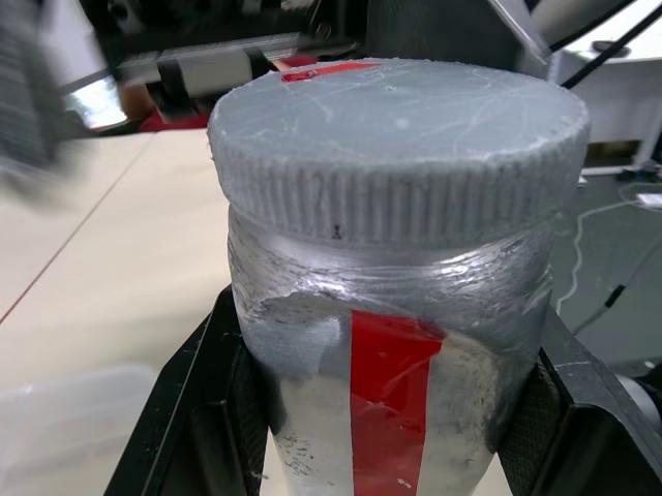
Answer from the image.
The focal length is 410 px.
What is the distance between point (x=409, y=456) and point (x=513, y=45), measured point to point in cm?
7.1 centimetres

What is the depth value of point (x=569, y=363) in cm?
6.2 centimetres

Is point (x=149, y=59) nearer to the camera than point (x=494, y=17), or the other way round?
point (x=494, y=17)

